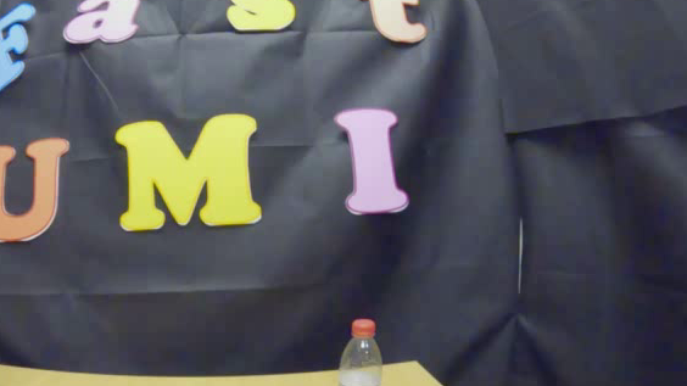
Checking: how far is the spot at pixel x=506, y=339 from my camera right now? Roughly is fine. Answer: ~94 centimeters.
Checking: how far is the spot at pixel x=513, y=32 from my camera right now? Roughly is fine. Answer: ~92 centimeters.
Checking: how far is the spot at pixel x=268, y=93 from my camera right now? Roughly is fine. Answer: ~93 centimeters.
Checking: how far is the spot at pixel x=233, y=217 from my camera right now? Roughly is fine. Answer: ~89 centimeters.
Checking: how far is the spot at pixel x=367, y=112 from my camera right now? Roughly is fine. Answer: ~98 centimeters.
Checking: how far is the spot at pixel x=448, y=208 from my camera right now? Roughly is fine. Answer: ~99 centimeters.
